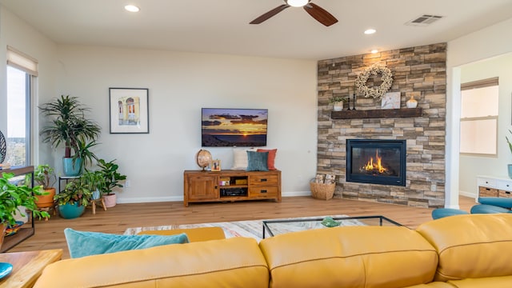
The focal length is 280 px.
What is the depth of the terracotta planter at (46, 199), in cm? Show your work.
Endpoints: (46, 188), (46, 208)
True size ≈ 27.8 cm
Size in pixels = 208 - 188 = 20 px
Distance = focal length * true size / size in pixels = 280 * 27.8 / 20 = 389.2 cm
